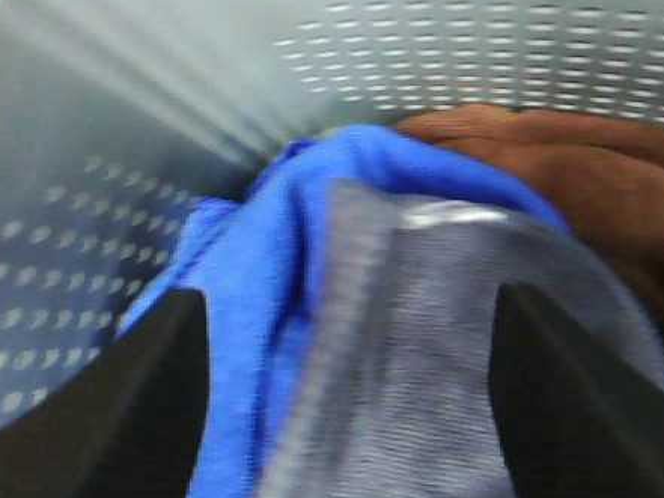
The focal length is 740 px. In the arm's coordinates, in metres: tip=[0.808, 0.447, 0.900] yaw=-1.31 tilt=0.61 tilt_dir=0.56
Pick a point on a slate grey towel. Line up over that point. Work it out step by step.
Slate grey towel: at (426, 373)
Where the gripper would land: (396, 329)
Error right in the image ≈ 0.007 m
Error up in the image ≈ -0.011 m
Image right, in the arm's axes = (cos(yaw), sin(yaw)) = (cos(-1.31), sin(-1.31)) = (0.258, -0.966)
Image up, in the arm's axes = (-sin(yaw), cos(yaw)) = (0.966, 0.258)
Move = error right × image right + error up × image up = 0.007 × (0.258, -0.966) + (-0.011) × (0.966, 0.258) = (-0.009, -0.010) m
New position = tip + move = (0.808, 0.447) + (-0.009, -0.010) = (0.799, 0.437) m
Distance to move = √((-0.009)² + (-0.010)²) = 0.013 m
Lined up to begin with (within 0.02 m)? 0.013 < 0.02, so yes
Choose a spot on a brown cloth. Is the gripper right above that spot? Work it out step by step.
Brown cloth: at (651, 206)
Where the gripper would land: (396, 329)
Error right in the image ≈ 0.070 m
Error up in the image ≈ 0.035 m
Image right, in the arm's axes = (cos(yaw), sin(yaw)) = (cos(-1.31), sin(-1.31)) = (0.258, -0.966)
Image up, in the arm's axes = (-sin(yaw), cos(yaw)) = (0.966, 0.258)
Move = error right × image right + error up × image up = 0.070 × (0.258, -0.966) + 0.035 × (0.966, 0.258) = (0.052, -0.059) m
New position = tip + move = (0.808, 0.447) + (0.052, -0.059) = (0.860, 0.388) m
Distance to move = √(0.052² + (-0.059)²) = 0.079 m
Lined up (within 0.02 m)? 0.079 ≥ 0.02, so no
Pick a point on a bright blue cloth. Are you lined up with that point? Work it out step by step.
Bright blue cloth: at (306, 194)
Where the gripper would land: (396, 329)
Error right in the image ≈ -0.025 m
Error up in the image ≈ 0.036 m
Image right, in the arm's axes = (cos(yaw), sin(yaw)) = (cos(-1.31), sin(-1.31)) = (0.258, -0.966)
Image up, in the arm's axes = (-sin(yaw), cos(yaw)) = (0.966, 0.258)
Move = error right × image right + error up × image up = -0.025 × (0.258, -0.966) + 0.036 × (0.966, 0.258) = (0.028, 0.033) m
New position = tip + move = (0.808, 0.447) + (0.028, 0.033) = (0.836, 0.480) m
Distance to move = √(0.028² + 0.033²) = 0.043 m
Lined up (within 0.02 m)? 0.043 ≥ 0.02, so no
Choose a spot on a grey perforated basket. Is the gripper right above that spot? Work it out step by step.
Grey perforated basket: at (170, 42)
Where the gripper would land: (396, 329)
Error right in the image ≈ -0.052 m
Error up in the image ≈ 0.069 m
Image right, in the arm's axes = (cos(yaw), sin(yaw)) = (cos(-1.31), sin(-1.31)) = (0.258, -0.966)
Image up, in the arm's axes = (-sin(yaw), cos(yaw)) = (0.966, 0.258)
Move = error right × image right + error up × image up = -0.052 × (0.258, -0.966) + 0.069 × (0.966, 0.258) = (0.053, 0.068) m
New position = tip + move = (0.808, 0.447) + (0.053, 0.068) = (0.861, 0.515) m
Distance to move = √(0.053² + 0.068²) = 0.086 m
Lined up (within 0.02 m)? 0.086 ≥ 0.02, so no
